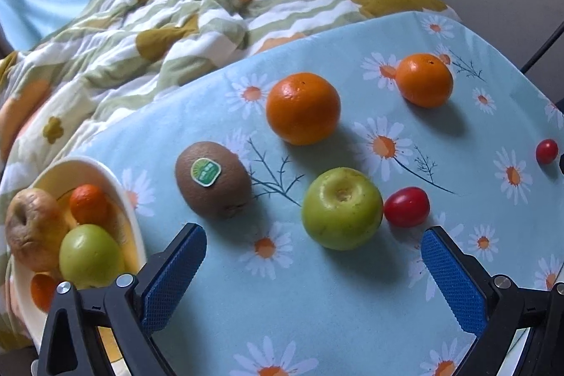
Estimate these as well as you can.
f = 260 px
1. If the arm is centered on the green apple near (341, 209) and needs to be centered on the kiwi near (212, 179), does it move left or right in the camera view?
Left.
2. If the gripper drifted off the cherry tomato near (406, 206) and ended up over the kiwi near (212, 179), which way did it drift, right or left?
Left.
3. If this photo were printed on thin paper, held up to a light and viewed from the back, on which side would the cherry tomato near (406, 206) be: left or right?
Left.
